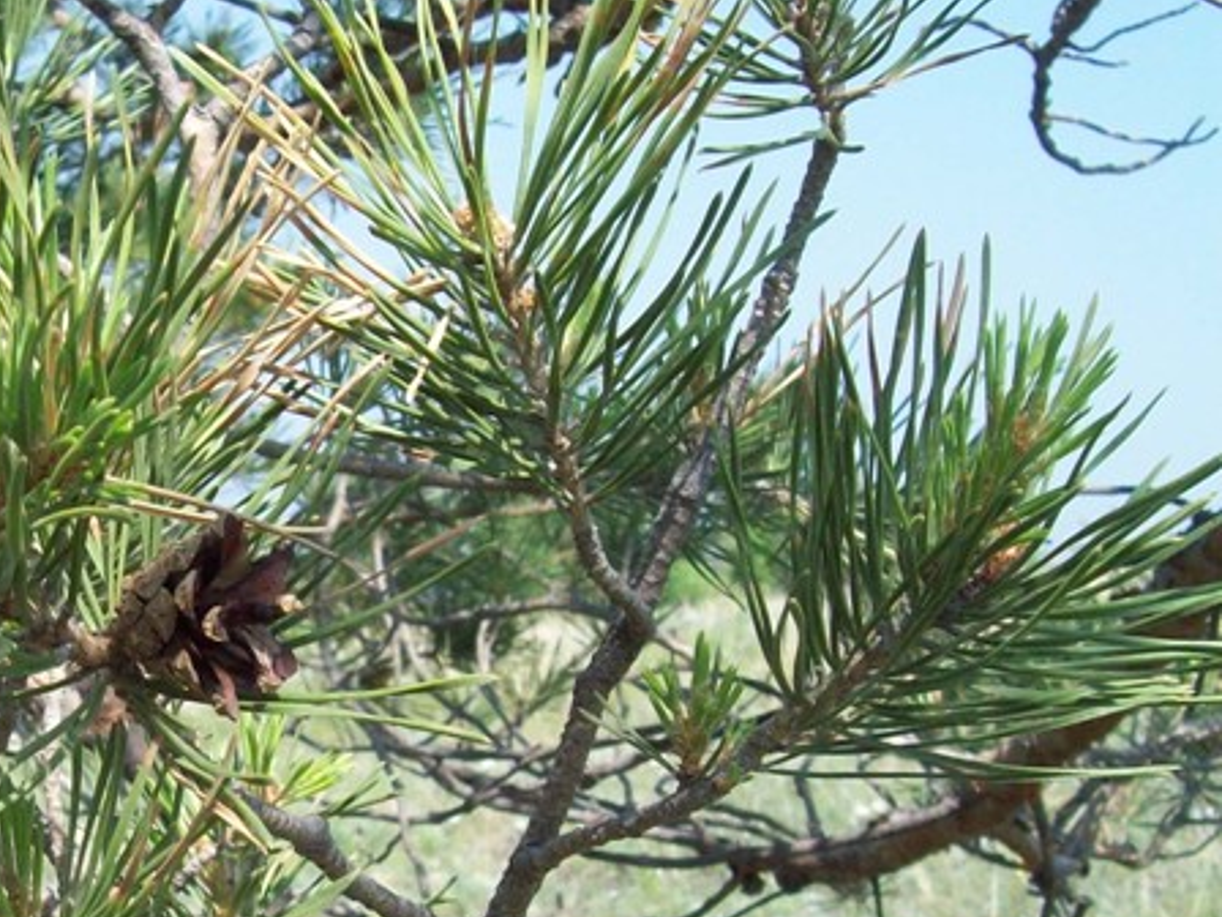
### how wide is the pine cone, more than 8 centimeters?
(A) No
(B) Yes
A

